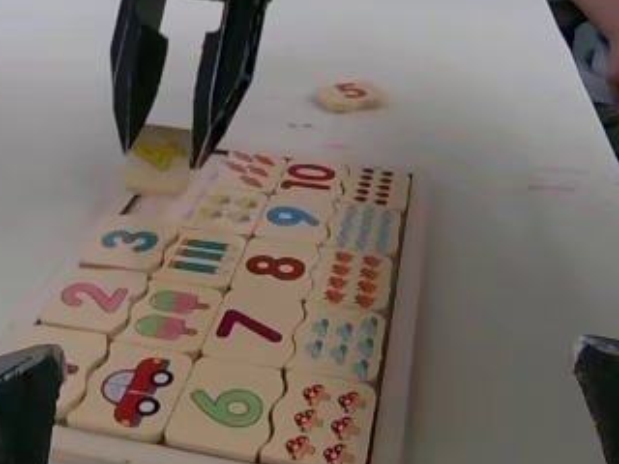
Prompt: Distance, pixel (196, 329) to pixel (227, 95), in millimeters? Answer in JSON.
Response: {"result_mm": 116}

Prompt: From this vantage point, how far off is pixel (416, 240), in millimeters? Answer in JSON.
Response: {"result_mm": 302}

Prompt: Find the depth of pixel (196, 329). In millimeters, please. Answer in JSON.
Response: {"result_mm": 239}

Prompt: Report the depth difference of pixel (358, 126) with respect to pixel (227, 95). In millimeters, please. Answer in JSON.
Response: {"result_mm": 87}

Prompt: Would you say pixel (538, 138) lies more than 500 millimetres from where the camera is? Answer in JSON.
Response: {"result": false}

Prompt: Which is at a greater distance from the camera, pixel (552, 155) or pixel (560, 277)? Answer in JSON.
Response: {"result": "pixel (552, 155)"}

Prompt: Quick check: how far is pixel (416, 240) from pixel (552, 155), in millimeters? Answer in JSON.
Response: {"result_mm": 119}

